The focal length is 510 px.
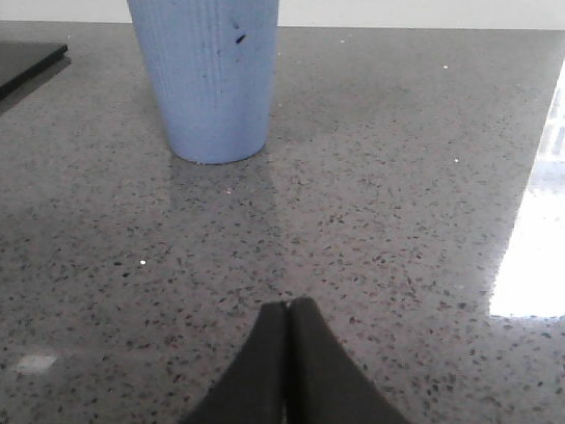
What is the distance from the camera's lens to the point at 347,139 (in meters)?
0.31

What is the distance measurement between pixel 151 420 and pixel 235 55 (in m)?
0.16

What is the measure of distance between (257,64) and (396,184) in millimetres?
95

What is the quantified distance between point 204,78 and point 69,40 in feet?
1.00

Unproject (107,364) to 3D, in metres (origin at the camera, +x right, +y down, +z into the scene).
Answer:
(-0.058, 0.050, 0.173)

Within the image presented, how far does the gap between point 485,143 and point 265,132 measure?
5.26 inches

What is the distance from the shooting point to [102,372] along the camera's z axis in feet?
0.56

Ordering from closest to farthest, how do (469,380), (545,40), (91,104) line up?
(469,380), (91,104), (545,40)

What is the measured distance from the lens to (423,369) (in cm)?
17.1

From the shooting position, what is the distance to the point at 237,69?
0.25 m

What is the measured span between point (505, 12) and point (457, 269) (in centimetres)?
40.9

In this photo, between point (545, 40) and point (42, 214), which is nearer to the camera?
point (42, 214)

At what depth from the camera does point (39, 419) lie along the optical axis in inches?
6.16

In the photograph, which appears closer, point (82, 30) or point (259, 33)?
point (259, 33)

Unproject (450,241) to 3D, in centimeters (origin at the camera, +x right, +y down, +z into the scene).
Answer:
(7.5, 1.3, 22.8)

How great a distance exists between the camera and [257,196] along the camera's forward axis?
0.845ft

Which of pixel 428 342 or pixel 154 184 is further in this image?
pixel 154 184

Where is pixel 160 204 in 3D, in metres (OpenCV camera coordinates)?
(-0.060, -0.004, 0.253)

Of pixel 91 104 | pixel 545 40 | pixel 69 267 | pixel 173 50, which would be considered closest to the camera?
pixel 69 267

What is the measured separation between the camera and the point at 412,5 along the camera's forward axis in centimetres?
51.7

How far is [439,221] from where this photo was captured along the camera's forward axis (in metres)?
0.24

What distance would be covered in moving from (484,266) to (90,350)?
156mm

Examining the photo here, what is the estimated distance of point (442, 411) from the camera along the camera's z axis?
0.16 meters
